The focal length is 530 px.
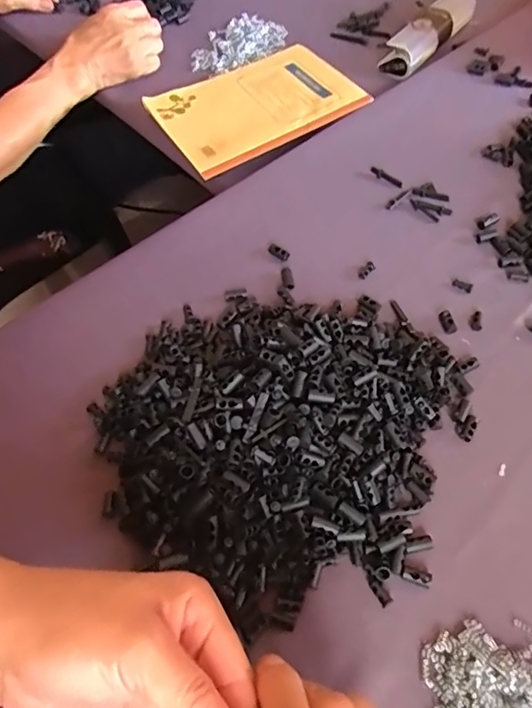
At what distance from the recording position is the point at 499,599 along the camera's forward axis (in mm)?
315

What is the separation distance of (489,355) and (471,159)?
231mm

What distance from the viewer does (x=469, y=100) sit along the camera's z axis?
0.577m

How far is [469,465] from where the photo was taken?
36.1 centimetres

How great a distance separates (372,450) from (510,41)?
1.865 ft

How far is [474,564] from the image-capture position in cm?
32.7

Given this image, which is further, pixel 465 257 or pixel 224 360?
pixel 465 257

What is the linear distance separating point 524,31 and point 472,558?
63.8cm

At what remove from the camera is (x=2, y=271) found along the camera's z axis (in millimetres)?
762

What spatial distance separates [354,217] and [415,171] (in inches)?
3.47

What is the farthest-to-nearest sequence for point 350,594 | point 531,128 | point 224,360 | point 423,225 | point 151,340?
1. point 531,128
2. point 423,225
3. point 151,340
4. point 224,360
5. point 350,594

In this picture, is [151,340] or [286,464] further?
[151,340]

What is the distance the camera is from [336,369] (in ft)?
1.218

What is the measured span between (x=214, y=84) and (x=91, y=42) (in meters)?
0.142

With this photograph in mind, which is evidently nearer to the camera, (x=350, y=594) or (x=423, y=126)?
(x=350, y=594)

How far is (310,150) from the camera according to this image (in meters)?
0.532

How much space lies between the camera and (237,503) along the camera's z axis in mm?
328

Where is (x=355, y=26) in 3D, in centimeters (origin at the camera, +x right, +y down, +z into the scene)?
(11.6, -42.3, 68.7)

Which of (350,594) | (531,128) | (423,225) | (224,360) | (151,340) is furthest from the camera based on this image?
(531,128)

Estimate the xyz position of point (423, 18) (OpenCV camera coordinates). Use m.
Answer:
(0.188, -0.400, 0.633)

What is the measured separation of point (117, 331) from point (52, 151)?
37.1 centimetres

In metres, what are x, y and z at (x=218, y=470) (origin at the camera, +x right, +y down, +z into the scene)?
(-0.030, 0.074, 0.334)

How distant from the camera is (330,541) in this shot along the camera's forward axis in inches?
12.87
